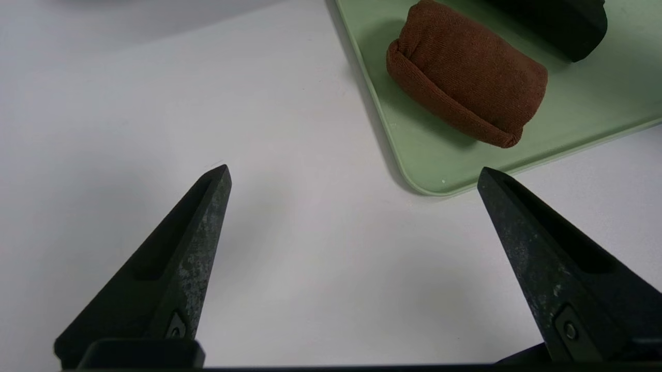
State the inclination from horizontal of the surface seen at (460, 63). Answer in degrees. roughly 22 degrees
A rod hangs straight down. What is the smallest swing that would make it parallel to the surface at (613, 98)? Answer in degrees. roughly 90 degrees
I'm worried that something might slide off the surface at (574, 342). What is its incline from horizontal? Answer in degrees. roughly 86 degrees
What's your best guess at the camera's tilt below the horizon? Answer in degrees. roughly 81 degrees
